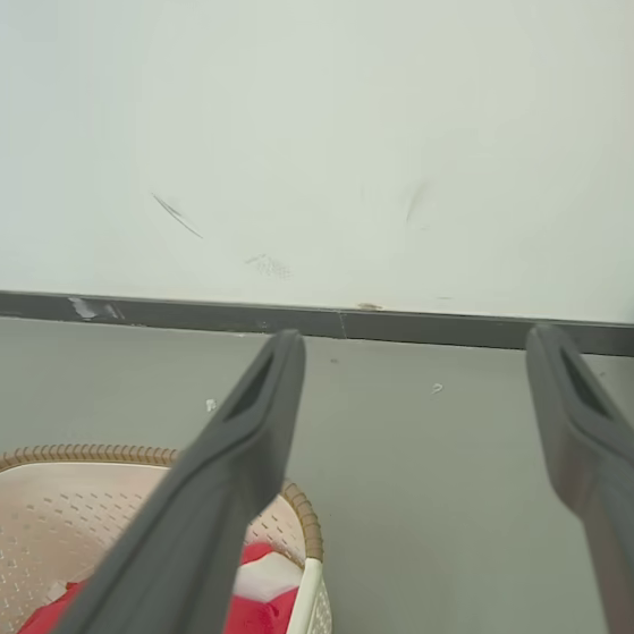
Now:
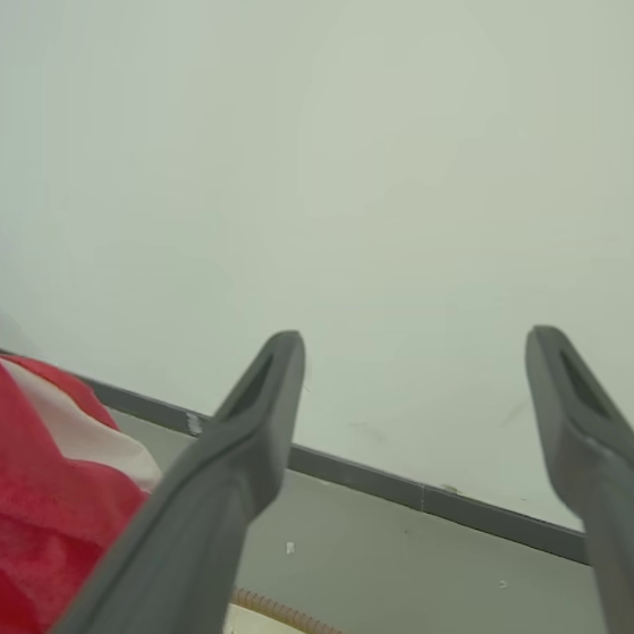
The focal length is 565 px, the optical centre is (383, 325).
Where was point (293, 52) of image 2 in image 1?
out of view
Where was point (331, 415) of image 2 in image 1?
[225, 257]
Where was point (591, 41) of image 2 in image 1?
out of view
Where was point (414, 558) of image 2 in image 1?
[347, 385]
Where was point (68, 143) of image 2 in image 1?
out of view
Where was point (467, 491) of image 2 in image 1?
[387, 304]
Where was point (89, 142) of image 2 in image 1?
out of view
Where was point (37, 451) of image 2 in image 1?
out of view
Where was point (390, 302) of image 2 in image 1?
[239, 95]
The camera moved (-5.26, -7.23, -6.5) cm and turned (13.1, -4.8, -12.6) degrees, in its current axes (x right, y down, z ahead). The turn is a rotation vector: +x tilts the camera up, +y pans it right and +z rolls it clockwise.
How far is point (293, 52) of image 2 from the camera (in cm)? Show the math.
In image 1: out of view, so can't triangulate
Depth by eye ≈ 47.5 cm
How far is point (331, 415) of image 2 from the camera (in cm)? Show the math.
In image 1: (225, 257)
Lens distortion: small
Corrected for the turn = (225, 257) rotated by (-13.1, 4.8, 12.6) degrees = (280, 359)
Disparity in y = 359 - 415 = -56 px
Pixels from centre = 359 - 325 = 34 px
Depth = (focal length · move down - pixels from centre · move ahead) / disparity = (565 · (-7.23) - 34 · (-6.5)) / (-56) = (-4084.95 - (-221)) / (-56) = -3863.95 / (-56) = 69.0 cm
